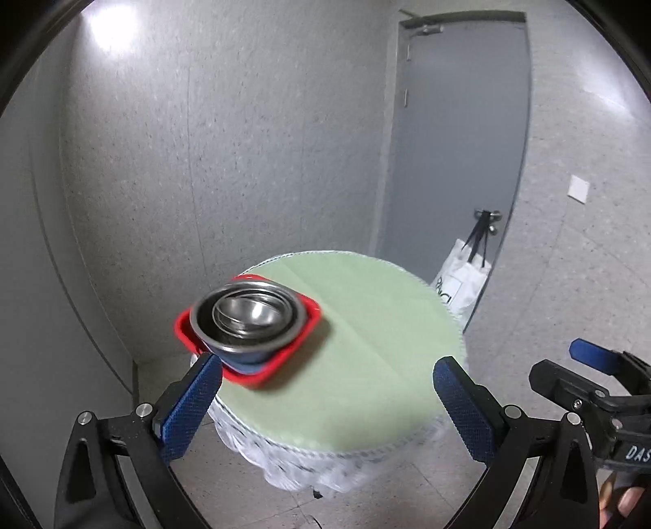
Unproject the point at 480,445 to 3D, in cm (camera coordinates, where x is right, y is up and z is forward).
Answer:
(5.6, -5.9, 6.6)

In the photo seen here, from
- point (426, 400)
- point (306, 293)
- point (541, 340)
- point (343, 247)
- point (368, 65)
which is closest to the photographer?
point (426, 400)

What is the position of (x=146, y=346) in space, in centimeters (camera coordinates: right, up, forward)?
(-114.2, -40.4, 129.3)

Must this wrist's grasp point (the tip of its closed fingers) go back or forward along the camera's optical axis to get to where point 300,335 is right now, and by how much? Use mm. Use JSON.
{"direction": "forward", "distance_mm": 245}

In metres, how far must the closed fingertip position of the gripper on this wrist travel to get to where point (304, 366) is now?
0.28

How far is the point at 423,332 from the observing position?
1.555 feet

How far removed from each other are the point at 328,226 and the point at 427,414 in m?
1.37

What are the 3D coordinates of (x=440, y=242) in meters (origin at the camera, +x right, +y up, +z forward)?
(0.689, 0.245, 1.436)

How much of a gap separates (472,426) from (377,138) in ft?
5.65

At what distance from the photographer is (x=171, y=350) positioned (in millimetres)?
1413

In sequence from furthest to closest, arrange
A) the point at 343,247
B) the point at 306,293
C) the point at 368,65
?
1. the point at 343,247
2. the point at 368,65
3. the point at 306,293

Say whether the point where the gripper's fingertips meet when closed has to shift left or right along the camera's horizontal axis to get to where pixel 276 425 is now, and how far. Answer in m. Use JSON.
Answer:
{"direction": "left", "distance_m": 0.070}

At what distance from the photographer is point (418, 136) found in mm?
1303

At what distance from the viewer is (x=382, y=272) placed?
63.9cm

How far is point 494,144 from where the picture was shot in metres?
0.92

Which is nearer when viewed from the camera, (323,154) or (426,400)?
(426,400)

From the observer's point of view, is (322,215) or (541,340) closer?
(541,340)

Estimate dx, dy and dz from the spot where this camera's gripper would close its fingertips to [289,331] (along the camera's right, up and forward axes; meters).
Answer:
(-0.054, -0.037, 0.235)

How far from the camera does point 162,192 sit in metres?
0.94

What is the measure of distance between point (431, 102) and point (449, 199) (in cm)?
60.4

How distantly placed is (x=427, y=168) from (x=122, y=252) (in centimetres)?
172.8

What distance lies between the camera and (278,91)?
3.213 feet

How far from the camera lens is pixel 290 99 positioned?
1035 mm

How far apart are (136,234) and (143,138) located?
0.45 metres

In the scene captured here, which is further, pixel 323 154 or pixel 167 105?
pixel 323 154

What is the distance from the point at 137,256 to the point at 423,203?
1638 mm

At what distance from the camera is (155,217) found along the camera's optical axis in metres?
0.97
